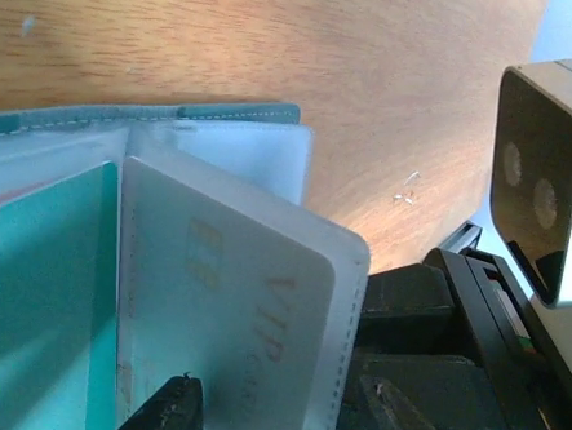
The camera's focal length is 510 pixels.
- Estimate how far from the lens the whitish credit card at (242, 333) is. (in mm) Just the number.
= 84
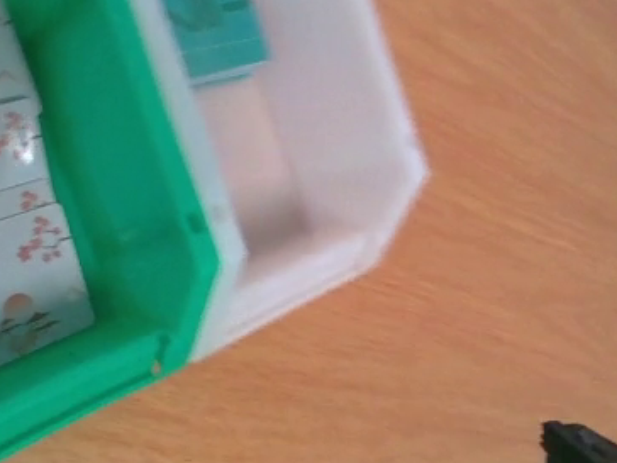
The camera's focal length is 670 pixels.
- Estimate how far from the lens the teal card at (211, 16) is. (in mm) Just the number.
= 304
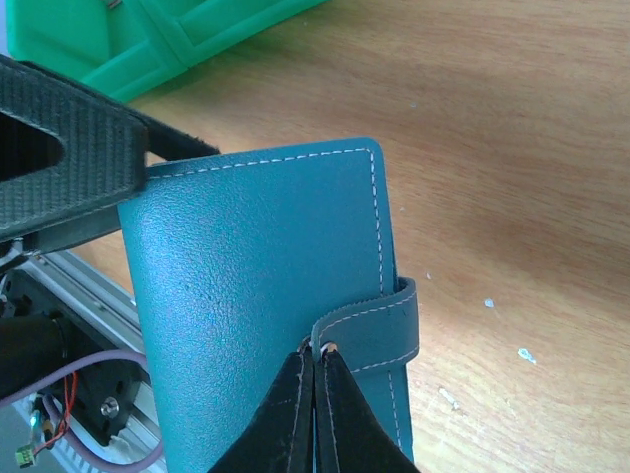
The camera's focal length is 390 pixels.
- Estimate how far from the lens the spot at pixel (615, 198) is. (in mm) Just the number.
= 183
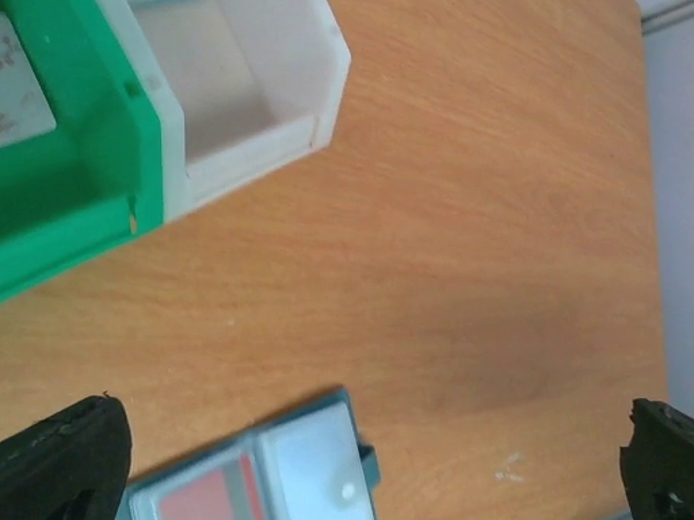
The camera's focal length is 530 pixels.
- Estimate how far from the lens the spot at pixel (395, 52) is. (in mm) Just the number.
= 431
